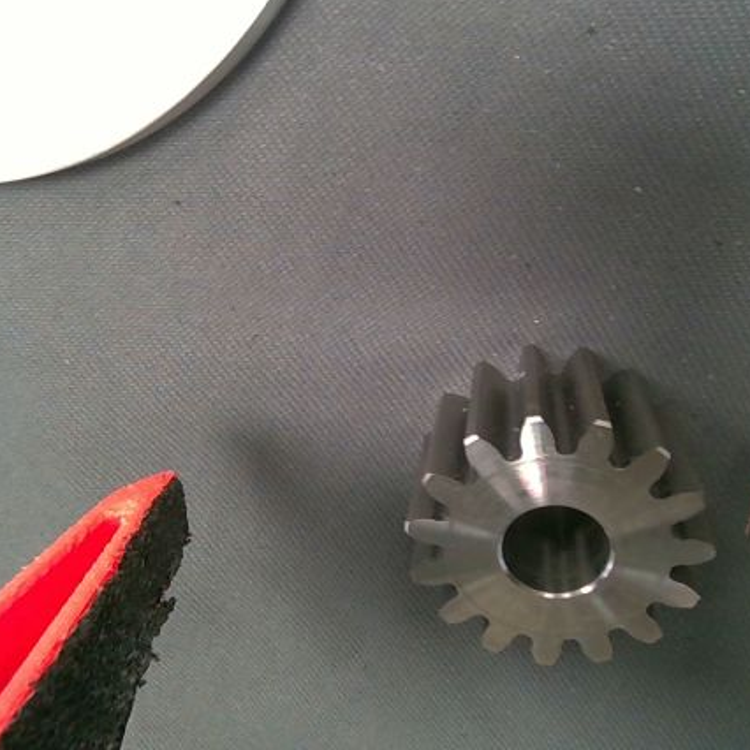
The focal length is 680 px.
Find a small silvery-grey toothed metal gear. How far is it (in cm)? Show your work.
Position in the image: (506, 534)
Endpoints: (471, 385), (611, 630)
Span in the image = sqrt((611 - 471)**2 + (630 - 385)**2) = 282 px
Real span ~ 4.0 cm
Distance from the camera = focal length * real span / span in the image = 680 * 4.0 / 282 = 9.6 cm
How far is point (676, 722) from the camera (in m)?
0.132
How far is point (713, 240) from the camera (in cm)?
9.9
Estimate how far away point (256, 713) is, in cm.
14.6
